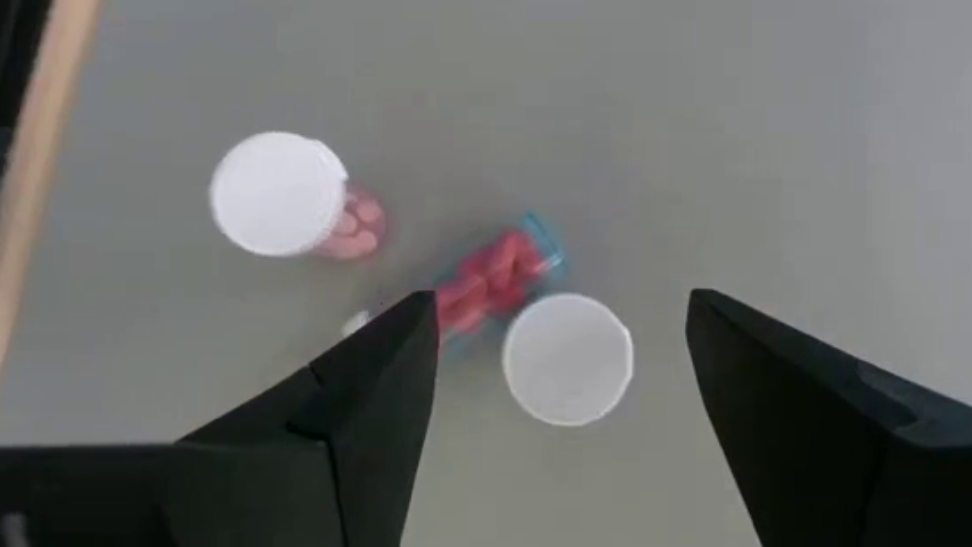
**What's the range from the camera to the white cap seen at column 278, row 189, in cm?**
Approx. 11.9 centimetres

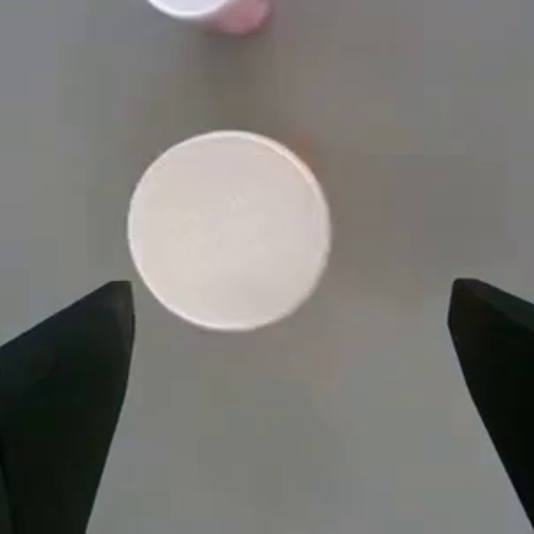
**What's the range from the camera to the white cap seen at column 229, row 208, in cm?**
Approx. 12.4 centimetres

